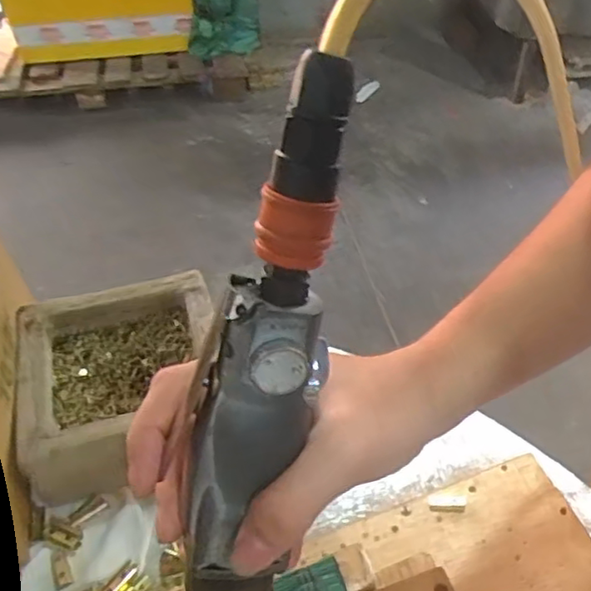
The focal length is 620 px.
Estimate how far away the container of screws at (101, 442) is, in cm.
54.7
